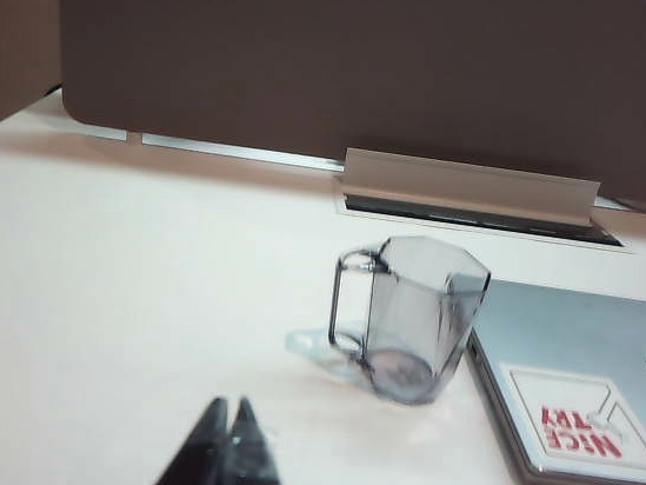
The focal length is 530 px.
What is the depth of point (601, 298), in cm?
53.4
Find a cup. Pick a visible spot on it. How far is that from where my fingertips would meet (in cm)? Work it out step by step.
Where the fingertips would meet: pixel (231, 418), depth ≈ 9.5 cm
Cup: pixel (418, 319), depth ≈ 36.3 cm
Ahead = object depth − fingertip depth = 36.3 − 9.5 = 26.8 cm
Right of the fingertips ≈ 10.0 cm
Down from the fingertips ≈ 4.0 cm
Straight-line distance = √(ahead² + right² + down²) = √(26.8² + 10.0² + 4.0²) = 28.9 cm
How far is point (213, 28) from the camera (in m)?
0.72
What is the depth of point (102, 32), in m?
0.73
